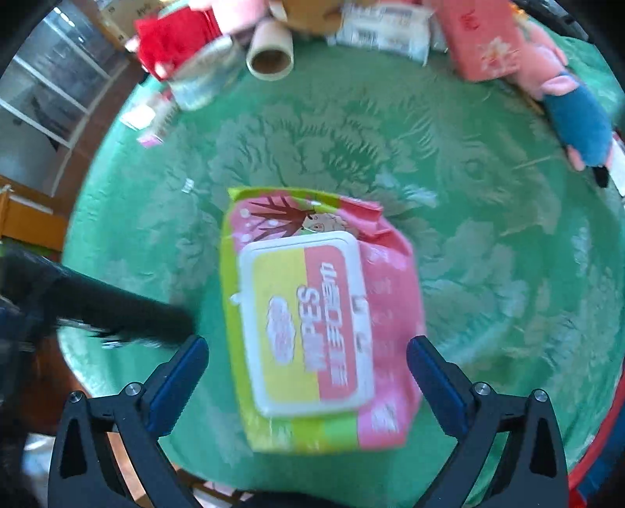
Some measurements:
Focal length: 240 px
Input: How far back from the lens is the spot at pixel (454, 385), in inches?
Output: I'd estimate 3 inches.
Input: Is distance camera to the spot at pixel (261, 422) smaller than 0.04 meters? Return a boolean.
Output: false
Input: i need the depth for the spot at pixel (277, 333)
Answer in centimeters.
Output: The camera is 11 centimeters from the spot at pixel (277, 333).
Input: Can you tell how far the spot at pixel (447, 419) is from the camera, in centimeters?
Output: It's roughly 6 centimeters from the lens.
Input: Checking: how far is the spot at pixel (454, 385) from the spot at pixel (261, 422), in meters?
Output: Close to 0.09 meters.
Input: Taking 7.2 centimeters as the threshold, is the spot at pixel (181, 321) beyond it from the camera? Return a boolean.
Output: true
